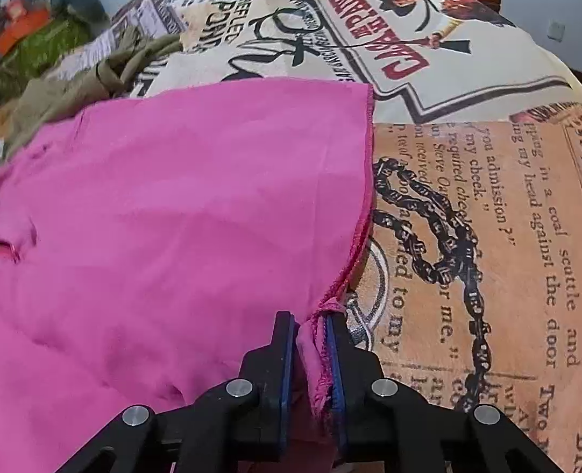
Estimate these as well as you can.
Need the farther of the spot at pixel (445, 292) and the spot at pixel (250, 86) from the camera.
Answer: the spot at pixel (250, 86)
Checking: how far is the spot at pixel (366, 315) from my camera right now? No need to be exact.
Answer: roughly 13 centimetres
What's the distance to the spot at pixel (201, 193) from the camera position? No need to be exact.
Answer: roughly 16 centimetres
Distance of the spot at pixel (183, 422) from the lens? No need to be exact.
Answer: roughly 7 centimetres
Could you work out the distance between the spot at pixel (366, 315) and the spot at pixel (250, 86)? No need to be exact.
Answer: roughly 18 centimetres
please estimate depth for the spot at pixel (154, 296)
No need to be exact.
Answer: roughly 13 centimetres
